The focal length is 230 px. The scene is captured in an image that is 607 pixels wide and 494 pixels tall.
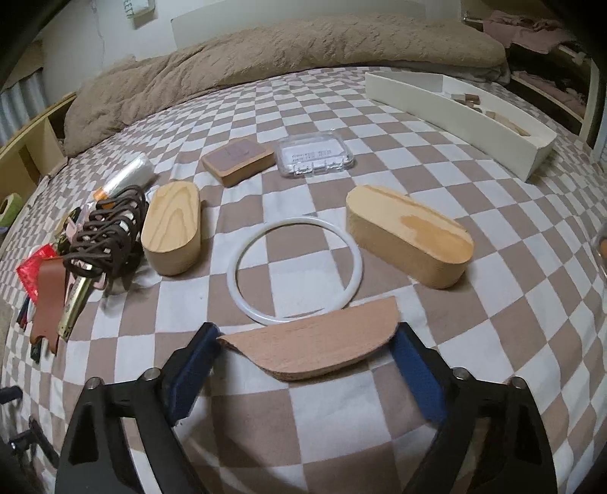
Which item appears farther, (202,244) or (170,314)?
(202,244)

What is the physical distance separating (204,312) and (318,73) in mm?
682

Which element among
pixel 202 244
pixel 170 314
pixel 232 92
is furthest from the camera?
pixel 232 92

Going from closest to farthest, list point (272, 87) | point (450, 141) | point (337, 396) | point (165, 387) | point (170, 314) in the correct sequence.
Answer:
point (165, 387) → point (337, 396) → point (170, 314) → point (450, 141) → point (272, 87)

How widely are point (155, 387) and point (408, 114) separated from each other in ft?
1.336

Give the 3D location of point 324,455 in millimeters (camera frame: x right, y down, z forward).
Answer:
(8, 83, 75)

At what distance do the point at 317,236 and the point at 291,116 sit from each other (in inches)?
10.02

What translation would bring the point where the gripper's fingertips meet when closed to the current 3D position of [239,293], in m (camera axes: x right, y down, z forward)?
(-0.039, -0.019, 0.001)

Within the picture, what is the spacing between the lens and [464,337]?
0.099 m

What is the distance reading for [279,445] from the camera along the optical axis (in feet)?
0.262

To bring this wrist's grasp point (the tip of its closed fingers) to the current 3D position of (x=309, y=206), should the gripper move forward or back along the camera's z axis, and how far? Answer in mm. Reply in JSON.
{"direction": "forward", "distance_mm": 44}

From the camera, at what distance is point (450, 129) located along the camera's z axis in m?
0.237

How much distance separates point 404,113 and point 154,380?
409mm

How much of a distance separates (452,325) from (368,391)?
2.25 inches

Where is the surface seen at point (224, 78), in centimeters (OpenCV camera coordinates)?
(-25.8, -57.7, 54.0)

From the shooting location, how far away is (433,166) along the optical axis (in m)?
0.194

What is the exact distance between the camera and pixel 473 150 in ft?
0.696

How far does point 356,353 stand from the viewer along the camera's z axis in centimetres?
9.3

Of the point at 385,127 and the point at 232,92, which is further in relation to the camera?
the point at 232,92

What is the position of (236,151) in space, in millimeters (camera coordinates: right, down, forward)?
(-76, -120, 228)

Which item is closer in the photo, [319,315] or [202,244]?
[319,315]

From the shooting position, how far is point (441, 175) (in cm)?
18.4

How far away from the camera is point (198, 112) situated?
40.4 centimetres

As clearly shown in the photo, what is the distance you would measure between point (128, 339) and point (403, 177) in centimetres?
25.1

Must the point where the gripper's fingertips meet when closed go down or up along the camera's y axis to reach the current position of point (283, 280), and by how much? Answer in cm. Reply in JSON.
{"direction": "up", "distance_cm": 2.6}

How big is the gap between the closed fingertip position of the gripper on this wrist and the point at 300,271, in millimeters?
32

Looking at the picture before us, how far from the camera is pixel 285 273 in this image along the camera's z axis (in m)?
0.138
